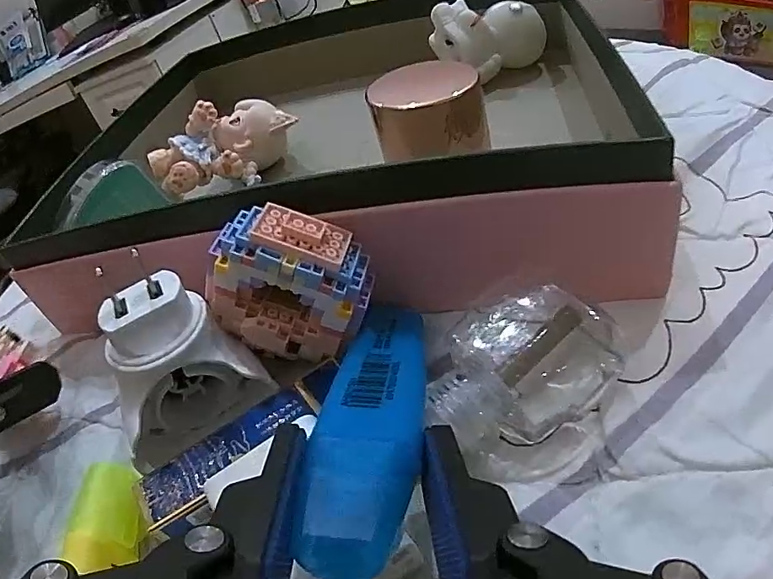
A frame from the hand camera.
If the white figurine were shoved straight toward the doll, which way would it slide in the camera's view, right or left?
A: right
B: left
B: left
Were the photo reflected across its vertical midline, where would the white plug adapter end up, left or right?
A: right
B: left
A: right
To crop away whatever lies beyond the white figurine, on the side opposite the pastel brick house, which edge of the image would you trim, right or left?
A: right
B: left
A: right
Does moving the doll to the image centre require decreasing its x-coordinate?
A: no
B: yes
A: no
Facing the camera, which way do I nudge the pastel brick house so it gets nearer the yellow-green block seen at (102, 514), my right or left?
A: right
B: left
A: right
